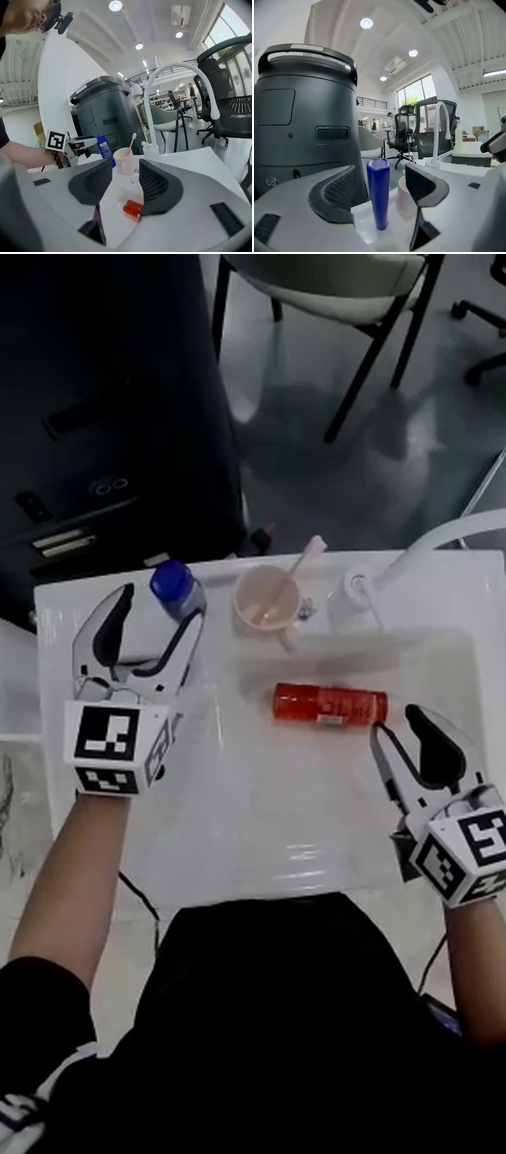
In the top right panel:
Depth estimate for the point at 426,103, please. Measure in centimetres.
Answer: Somewhere near 68.5 centimetres.
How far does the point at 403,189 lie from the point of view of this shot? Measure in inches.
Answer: About 5.9 inches.
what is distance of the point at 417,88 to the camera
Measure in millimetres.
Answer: The camera is 4984 millimetres from the point at 417,88.
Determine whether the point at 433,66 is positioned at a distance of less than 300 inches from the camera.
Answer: yes
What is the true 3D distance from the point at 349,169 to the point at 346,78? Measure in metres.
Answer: Close to 0.365 metres.
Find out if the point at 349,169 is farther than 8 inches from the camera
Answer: no
